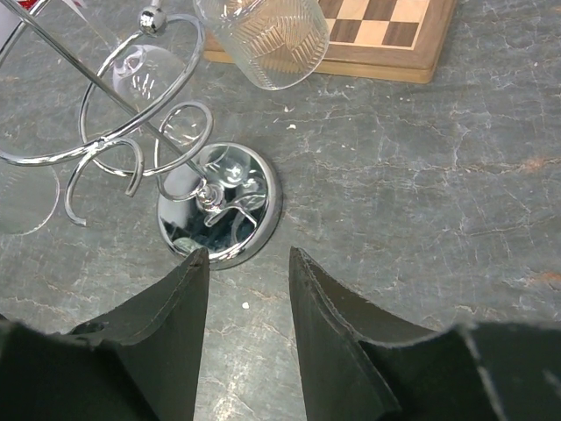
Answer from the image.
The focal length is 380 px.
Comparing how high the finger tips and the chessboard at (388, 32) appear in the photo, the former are lower.
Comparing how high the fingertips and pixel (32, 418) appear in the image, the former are higher.
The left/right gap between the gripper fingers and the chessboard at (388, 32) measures 0.146 m right.
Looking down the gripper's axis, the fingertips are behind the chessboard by 0.316 m.
